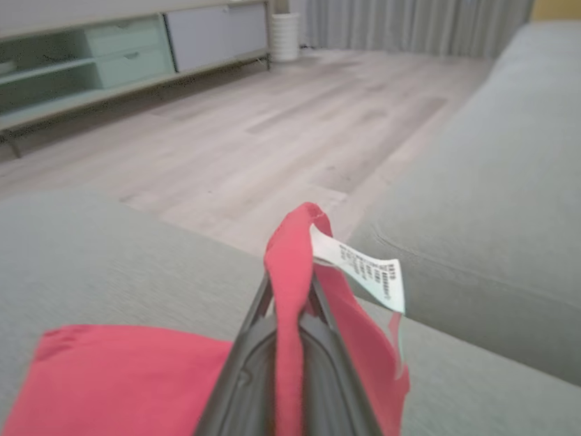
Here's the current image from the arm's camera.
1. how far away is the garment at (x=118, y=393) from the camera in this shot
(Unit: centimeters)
17.5 cm
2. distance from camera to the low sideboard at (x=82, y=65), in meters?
1.766 m
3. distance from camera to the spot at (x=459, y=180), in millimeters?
427 mm
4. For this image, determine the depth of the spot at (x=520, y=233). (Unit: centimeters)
33.5 cm
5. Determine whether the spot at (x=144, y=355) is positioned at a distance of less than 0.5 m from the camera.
Yes
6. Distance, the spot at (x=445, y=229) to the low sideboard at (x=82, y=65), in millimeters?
2016 mm
